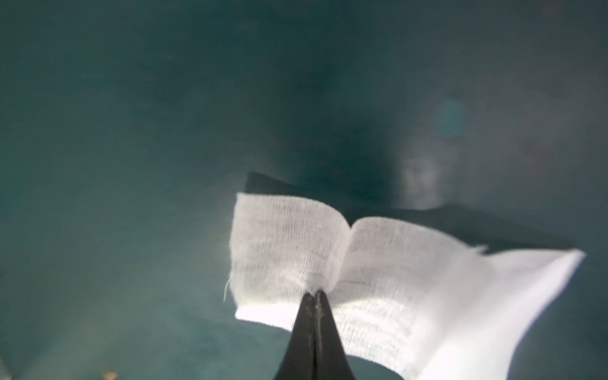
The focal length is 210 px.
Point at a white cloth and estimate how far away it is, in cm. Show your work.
Location: (429, 322)
Endpoints: (231, 265), (531, 322)
Apparent span = √((531 − 231)² + (322 − 265)²) = 305 px
Actual span ≈ 13.5 cm
Depth = focal length × actual span / apparent span = 210 × 13.5 / 305 = 9.3 cm
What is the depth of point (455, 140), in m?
0.066
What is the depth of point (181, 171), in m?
0.079
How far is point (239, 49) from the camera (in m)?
0.062
